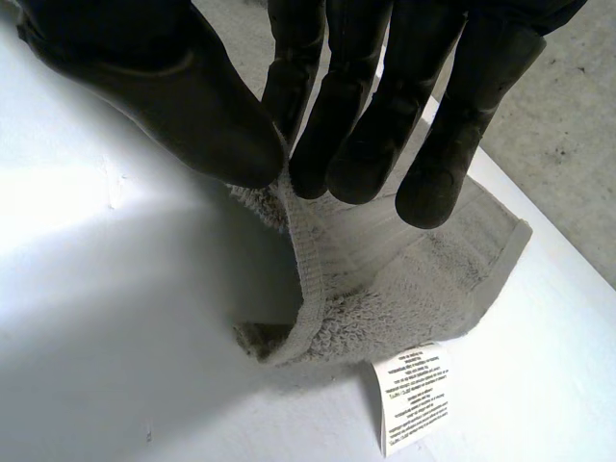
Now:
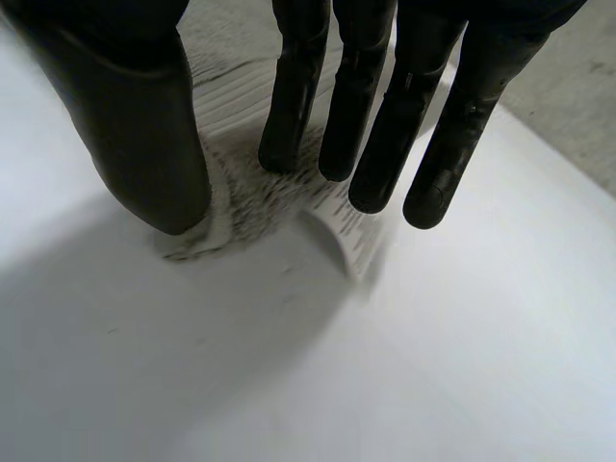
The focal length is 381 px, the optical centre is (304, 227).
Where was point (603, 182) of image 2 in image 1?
out of view
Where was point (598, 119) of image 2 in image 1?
out of view
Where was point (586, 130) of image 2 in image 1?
out of view
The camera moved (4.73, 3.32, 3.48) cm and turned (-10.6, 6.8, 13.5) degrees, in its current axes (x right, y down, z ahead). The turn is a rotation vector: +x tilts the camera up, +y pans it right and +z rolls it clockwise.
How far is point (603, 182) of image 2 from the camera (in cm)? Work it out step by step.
Same point in image 1: out of view, so can't triangulate
Depth ≈ 55.6 cm
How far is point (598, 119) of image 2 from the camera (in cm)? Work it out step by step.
Same point in image 1: out of view, so can't triangulate
Depth ≈ 52.7 cm
